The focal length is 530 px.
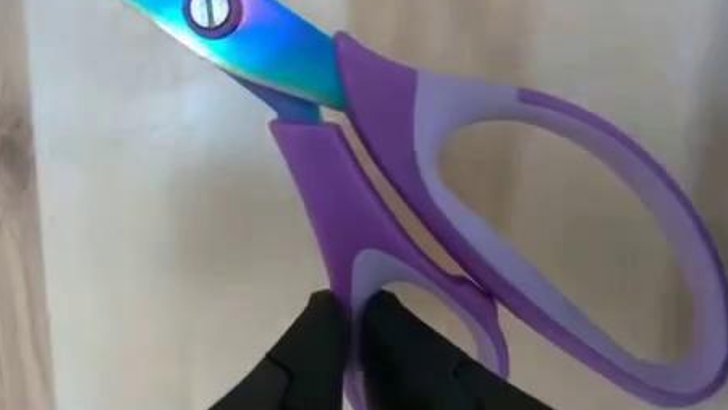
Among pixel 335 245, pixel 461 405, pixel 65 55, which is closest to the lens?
pixel 461 405

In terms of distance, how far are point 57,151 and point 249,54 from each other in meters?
0.083

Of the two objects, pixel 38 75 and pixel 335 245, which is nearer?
pixel 335 245

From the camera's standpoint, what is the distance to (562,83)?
0.462 ft

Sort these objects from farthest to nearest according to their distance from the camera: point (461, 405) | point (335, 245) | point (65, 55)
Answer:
point (65, 55) → point (335, 245) → point (461, 405)

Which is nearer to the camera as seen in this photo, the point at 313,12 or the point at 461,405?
the point at 461,405

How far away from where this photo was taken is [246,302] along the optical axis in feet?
0.486

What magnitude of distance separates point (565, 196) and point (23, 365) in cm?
16.7

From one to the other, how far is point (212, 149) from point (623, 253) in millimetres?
115

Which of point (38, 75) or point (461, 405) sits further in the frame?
point (38, 75)

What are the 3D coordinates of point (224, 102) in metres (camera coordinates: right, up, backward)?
(-0.038, 0.027, -0.139)

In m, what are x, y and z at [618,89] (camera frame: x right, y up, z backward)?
(0.064, 0.029, -0.142)

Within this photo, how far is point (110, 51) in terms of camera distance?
13.6 centimetres

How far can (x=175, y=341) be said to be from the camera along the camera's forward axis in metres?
0.150

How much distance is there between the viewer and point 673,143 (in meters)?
0.144

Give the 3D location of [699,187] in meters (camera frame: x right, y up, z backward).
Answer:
(0.087, 0.004, -0.146)

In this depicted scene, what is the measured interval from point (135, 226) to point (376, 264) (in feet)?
0.265

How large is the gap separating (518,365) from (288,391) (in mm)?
106

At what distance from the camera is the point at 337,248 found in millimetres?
99

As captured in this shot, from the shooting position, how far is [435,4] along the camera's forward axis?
137mm

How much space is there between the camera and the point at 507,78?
0.460 feet

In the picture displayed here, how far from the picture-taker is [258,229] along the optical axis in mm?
145

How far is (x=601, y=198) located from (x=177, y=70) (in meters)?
0.118
